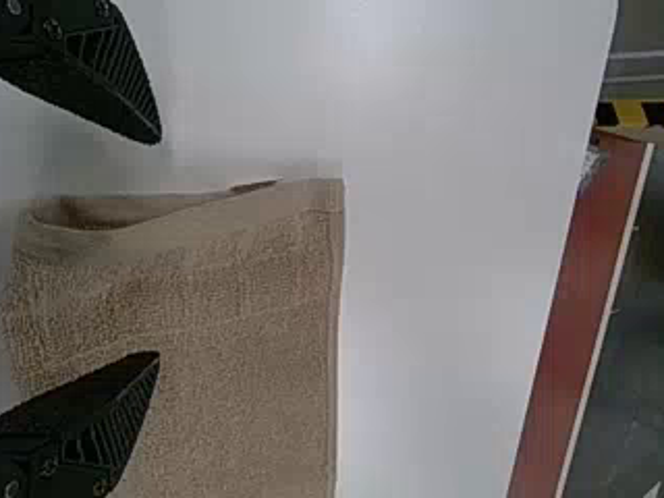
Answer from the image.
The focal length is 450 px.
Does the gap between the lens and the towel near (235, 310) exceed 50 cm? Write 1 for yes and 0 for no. 0
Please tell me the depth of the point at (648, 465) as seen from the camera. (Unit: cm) 398.3
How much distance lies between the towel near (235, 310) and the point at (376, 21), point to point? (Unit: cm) 17.8
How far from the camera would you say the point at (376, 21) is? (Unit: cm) 25.1
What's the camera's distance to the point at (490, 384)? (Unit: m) 0.419
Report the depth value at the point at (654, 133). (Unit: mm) 1900
